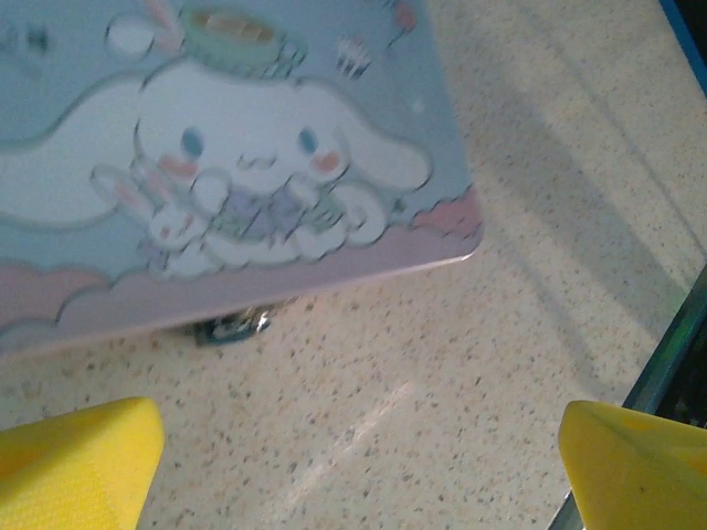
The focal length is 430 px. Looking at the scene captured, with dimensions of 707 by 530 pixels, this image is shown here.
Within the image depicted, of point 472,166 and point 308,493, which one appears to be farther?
point 472,166

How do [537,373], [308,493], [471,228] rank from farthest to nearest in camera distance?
[537,373], [308,493], [471,228]

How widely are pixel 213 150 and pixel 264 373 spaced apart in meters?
0.106

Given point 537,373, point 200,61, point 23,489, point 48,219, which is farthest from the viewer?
point 537,373

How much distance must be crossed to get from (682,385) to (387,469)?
0.283m

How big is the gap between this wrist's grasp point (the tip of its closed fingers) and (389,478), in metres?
0.134

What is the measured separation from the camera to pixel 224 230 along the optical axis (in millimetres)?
116

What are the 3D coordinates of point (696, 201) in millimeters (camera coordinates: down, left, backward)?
(-63, -341, -423)

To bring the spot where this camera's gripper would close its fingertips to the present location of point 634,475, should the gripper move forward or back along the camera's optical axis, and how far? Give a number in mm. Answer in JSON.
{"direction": "back", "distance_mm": 23}

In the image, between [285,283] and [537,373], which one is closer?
[285,283]

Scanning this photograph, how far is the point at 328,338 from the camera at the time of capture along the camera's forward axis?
206mm

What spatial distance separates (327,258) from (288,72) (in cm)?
6.0

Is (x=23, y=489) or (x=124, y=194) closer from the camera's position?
(x=23, y=489)

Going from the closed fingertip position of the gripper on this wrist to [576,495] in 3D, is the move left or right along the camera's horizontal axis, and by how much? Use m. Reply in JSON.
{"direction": "right", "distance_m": 0.045}

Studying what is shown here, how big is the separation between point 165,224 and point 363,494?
0.515 feet

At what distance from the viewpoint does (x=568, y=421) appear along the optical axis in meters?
0.090

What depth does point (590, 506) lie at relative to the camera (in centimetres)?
8.3

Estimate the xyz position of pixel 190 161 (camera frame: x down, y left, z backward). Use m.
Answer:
(-0.027, 0.044, -0.115)

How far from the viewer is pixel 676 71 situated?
46.0 cm

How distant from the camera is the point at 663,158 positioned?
407 mm

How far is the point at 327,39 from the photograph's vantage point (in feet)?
0.473

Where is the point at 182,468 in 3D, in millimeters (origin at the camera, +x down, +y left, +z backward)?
(79, 66, -166)

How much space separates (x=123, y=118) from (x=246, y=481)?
0.474 feet

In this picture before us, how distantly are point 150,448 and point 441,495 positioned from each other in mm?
175

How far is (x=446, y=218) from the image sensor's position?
156mm

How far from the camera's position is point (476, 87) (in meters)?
0.294

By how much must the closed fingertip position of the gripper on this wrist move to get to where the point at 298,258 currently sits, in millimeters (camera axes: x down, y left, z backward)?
(-36, 17, -32)
